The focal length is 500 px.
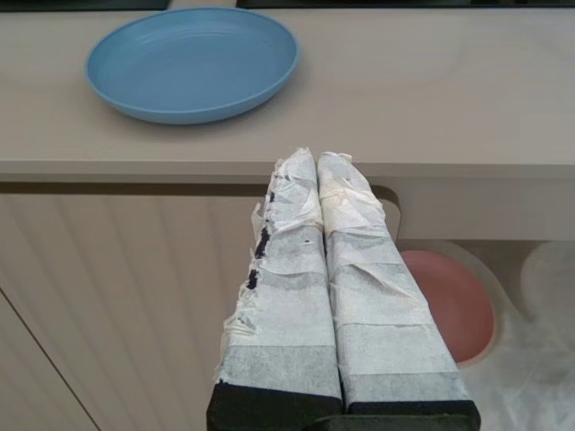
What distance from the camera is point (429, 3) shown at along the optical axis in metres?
0.585

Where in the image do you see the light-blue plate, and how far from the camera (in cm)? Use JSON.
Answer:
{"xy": [193, 65], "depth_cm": 49.4}

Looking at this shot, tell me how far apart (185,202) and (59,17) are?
1.052 ft

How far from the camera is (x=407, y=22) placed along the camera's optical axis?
1.829ft

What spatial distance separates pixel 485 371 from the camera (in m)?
0.738

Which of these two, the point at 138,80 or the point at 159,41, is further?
the point at 159,41

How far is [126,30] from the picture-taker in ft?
1.669

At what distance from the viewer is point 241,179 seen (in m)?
0.421

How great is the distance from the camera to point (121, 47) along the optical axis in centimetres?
50.1

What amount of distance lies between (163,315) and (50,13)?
1.241 ft

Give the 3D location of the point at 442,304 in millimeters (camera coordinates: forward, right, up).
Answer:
(790, 239, -137)

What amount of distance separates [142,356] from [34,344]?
0.129 meters

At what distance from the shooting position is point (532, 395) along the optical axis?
0.736m

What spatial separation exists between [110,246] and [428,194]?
0.948 ft

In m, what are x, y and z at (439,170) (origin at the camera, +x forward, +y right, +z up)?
(0.406, 0.121, 0.036)

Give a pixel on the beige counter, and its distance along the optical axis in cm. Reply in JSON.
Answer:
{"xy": [474, 93], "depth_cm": 46.5}

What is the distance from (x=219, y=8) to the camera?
0.530 m

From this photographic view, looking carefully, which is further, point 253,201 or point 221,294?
point 221,294

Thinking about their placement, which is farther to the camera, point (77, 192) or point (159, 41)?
point (159, 41)
